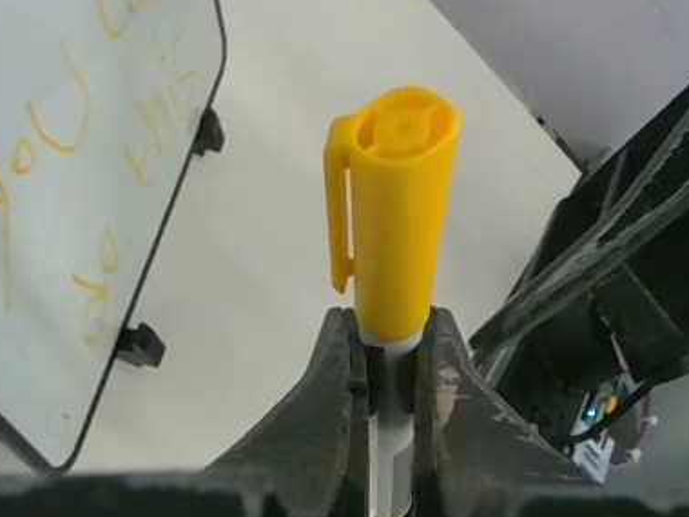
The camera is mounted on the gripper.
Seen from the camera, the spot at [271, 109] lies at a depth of 22.8 inches.
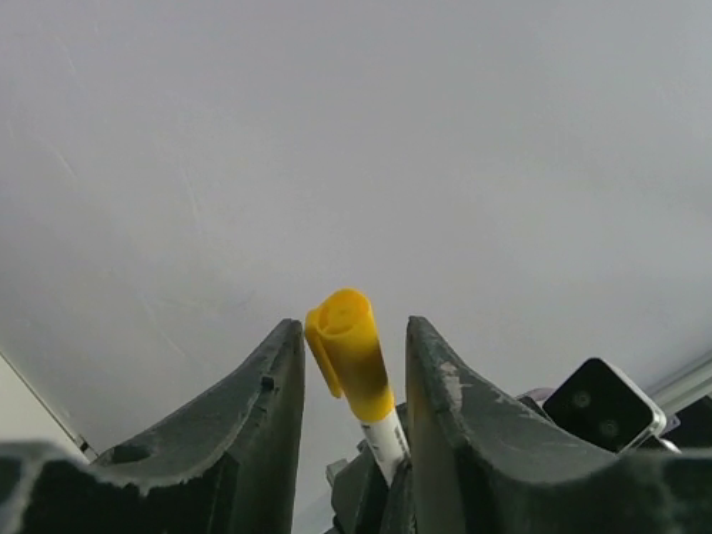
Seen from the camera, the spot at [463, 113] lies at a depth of 28.0 inches.
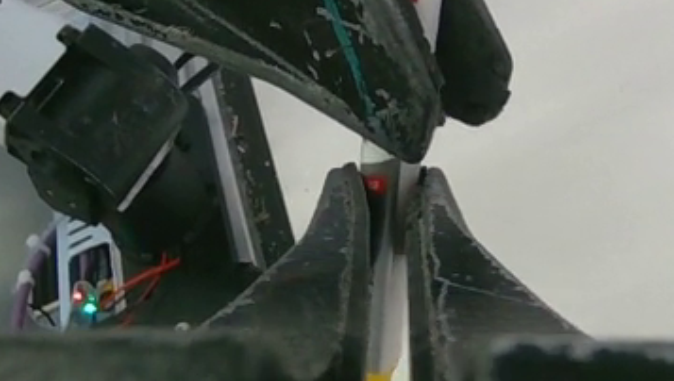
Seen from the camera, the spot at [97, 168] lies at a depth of 16.4 inches.
